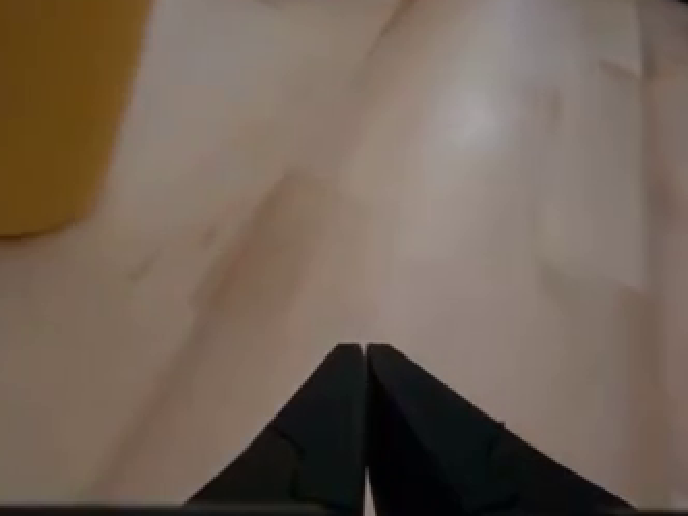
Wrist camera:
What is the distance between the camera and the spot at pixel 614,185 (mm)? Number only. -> 296
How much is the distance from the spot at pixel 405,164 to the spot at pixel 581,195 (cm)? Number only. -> 7.9
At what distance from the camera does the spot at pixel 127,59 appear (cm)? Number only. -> 15.9
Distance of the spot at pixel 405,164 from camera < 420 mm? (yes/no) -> yes
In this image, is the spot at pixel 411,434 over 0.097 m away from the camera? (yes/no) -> no
